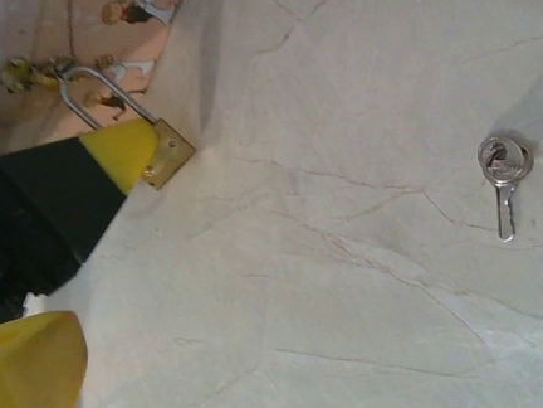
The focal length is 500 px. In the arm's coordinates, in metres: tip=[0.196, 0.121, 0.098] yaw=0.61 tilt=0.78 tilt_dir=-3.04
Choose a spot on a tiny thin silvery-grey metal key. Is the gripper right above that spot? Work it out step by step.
Tiny thin silvery-grey metal key: at (502, 178)
Spot straight below the gripper: (503, 231)
Offset right in the image: about -0.001 m
Offset up in the image: about 0.018 m
Image right, in the arm's axes = (cos(yaw), sin(yaw)) = (cos(0.61), sin(0.61)) = (0.820, 0.573)
Image up, in the arm's axes = (-sin(yaw), cos(yaw)) = (-0.573, 0.820)
Move = offset right * image right + offset up * image up = -0.001 * (0.820, 0.573) + 0.018 * (-0.573, 0.820) = (-0.011, 0.014) m
Goal = tip + move = (0.196, 0.121) + (-0.011, 0.014) = (0.185, 0.135) m
Distance to move = sqrt((-0.011)^2 + 0.014^2) = 0.018 m
Lined up (within 0.02 m)? 0.018 < 0.02, so yes
